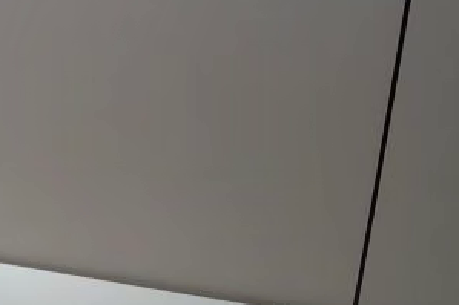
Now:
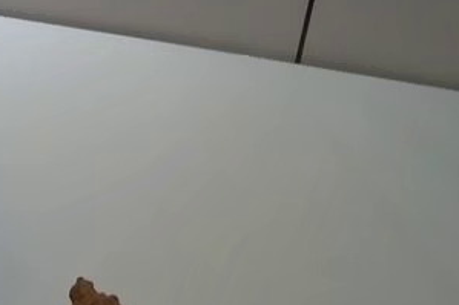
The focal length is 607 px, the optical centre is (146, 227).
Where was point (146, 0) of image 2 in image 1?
[215, 265]
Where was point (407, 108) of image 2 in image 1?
out of view
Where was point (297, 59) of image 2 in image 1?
out of view
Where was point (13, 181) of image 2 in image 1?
out of view
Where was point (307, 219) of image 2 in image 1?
out of view
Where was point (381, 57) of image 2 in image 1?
out of view
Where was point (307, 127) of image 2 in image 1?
out of view
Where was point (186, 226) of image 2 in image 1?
out of view
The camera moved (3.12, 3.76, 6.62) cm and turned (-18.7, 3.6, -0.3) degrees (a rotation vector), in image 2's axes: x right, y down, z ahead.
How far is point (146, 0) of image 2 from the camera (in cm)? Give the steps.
Same point in image 1: (215, 265)
Lens distortion: small
With the camera's turn undone = (215, 265) rotated by (18.7, -3.6, 0.3) degrees = (178, 64)
Disparity in y = 64 - 0 = 64 px
Pixels from centre = 64 - 227 = -163 px
Depth = (focal length * move down - pixels from centre * move ahead) / disparity = (607 * 3.76 - (-163) * 6.62) / 64 = (2282.32 - (-1079.06)) / 64 = 3361.38 / 64 = 52.5 cm
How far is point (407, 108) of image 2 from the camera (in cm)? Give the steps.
Same point in image 1: out of view, so can't triangulate
Depth by eye: about 46.9 cm
